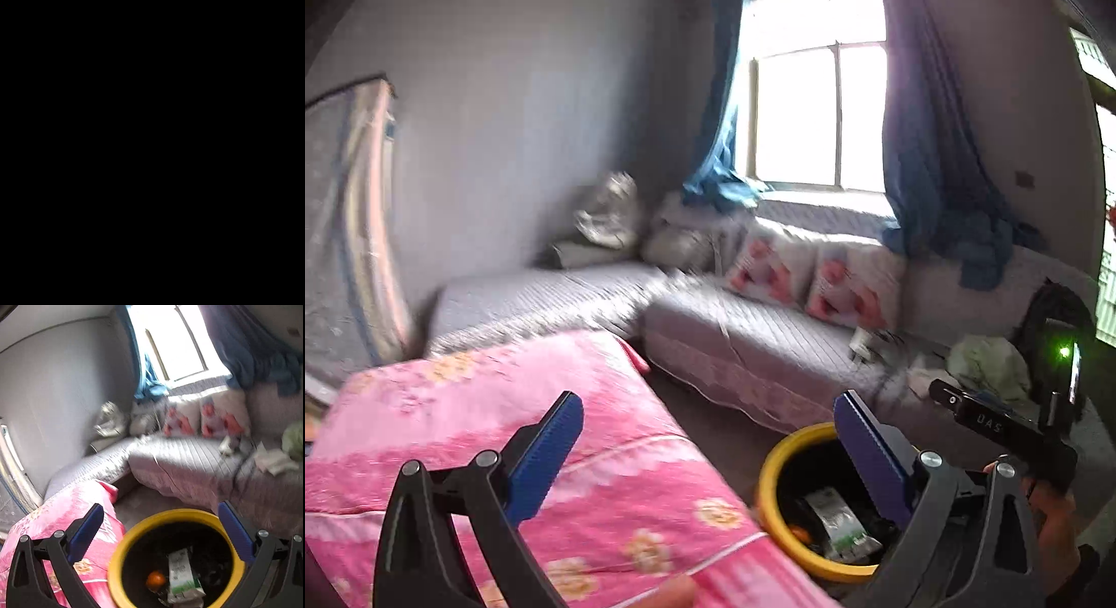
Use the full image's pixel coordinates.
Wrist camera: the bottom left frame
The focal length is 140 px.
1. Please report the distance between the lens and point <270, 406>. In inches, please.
26.2 in
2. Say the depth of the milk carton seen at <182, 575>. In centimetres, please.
24.6 cm
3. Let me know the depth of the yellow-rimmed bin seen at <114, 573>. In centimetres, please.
21.7 cm
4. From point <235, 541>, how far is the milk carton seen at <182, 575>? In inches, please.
11.4 in
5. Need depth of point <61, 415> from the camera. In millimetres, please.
1759 mm
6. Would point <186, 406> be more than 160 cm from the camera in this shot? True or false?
false
